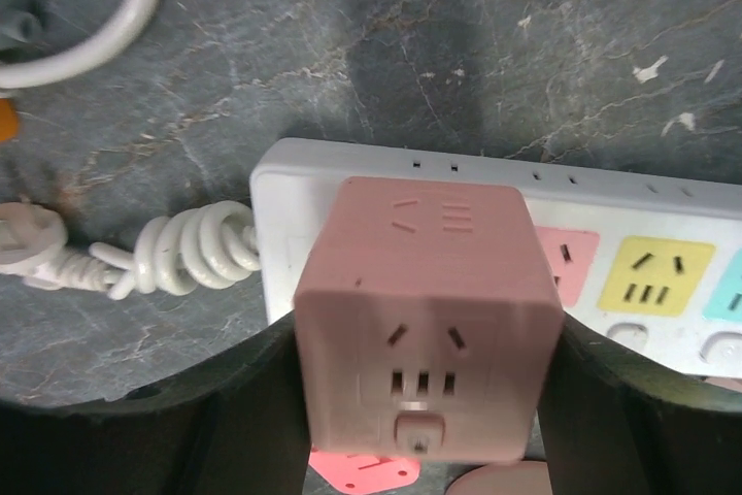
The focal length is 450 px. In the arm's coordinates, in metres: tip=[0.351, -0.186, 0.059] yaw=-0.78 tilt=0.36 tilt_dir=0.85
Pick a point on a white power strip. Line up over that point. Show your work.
White power strip: at (721, 289)
Spot straight below the gripper: (426, 304)
Gap right in the image ≈ 0.110 m
Gap up in the image ≈ -0.006 m, ignoring height (the point only appears above the landing spot because of the viewpoint)
Image right, in the arm's axes = (cos(yaw), sin(yaw)) = (cos(-0.78), sin(-0.78)) = (0.711, -0.703)
Image up, in the arm's axes = (-sin(yaw), cos(yaw)) = (0.703, 0.711)
Move = gap right × image right + gap up × image up = 0.110 × (0.711, -0.703) + (-0.006) × (0.703, 0.711) = (0.074, -0.082) m
Target = tip + move = (0.351, -0.186) + (0.074, -0.082) = (0.425, -0.268) m
Length of the move = √(0.074² + (-0.082)²) = 0.110 m
Lined up to begin with (within 0.02 m)? 0.110 ≥ 0.02, so no
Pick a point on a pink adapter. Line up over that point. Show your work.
Pink adapter: at (430, 314)
Spot straight below the gripper: (426, 304)
Gap right in the image ≈ 0.003 m
Gap up in the image ≈ 0.033 m, ignoring height (the point only appears below the landing spot because of the viewpoint)
Image right, in the arm's axes = (cos(yaw), sin(yaw)) = (cos(-0.78), sin(-0.78)) = (0.711, -0.703)
Image up, in the arm's axes = (-sin(yaw), cos(yaw)) = (0.703, 0.711)
Move = gap right × image right + gap up × image up = 0.003 × (0.711, -0.703) + 0.033 × (0.703, 0.711) = (0.025, 0.021) m
Target = tip + move = (0.351, -0.186) + (0.025, 0.021) = (0.376, -0.165) m
Length of the move = √(0.025² + 0.021²) = 0.033 m
Lined up to begin with (within 0.02 m)? 0.033 ≥ 0.02, so no
